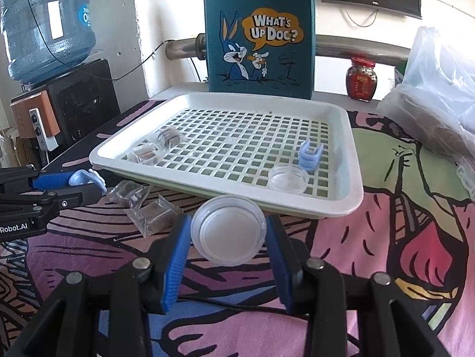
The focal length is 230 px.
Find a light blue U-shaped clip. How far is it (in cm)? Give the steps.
Pixel: (309, 157)
Endpoints: (298, 151), (320, 159)
Apparent size = √((320 - 298)² + (159 - 151)²) = 23 px
Real size ≈ 2.5 cm
Depth = focal length · real size / apparent size = 230 · 2.5 / 23 = 25.0 cm
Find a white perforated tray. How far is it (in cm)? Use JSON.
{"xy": [238, 135], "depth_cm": 32.8}
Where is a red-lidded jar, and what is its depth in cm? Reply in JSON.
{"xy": [361, 78], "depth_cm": 45.2}
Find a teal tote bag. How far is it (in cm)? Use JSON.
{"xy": [259, 21], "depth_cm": 45.3}
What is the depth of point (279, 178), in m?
0.23
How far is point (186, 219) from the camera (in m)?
0.11
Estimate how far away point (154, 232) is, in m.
0.19
